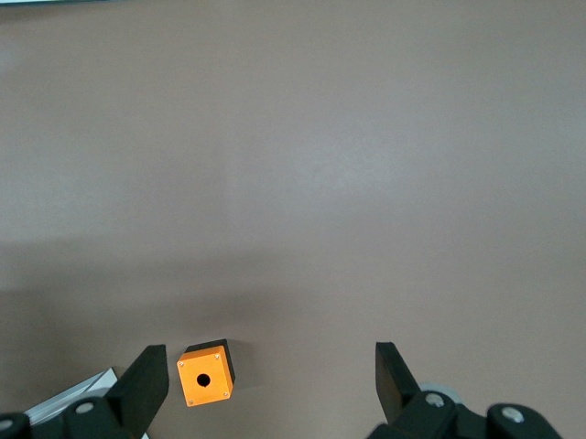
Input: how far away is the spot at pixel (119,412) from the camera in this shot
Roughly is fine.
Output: 0.11 meters, roughly.
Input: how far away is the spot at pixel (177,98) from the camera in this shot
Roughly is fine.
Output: 0.60 meters, roughly.
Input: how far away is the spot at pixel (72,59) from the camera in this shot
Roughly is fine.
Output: 0.60 meters, roughly.
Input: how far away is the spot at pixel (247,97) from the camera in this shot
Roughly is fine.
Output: 0.60 meters, roughly.
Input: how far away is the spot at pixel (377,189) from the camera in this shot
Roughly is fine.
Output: 0.62 meters, roughly.
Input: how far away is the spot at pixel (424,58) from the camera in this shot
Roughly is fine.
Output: 0.60 meters, roughly.
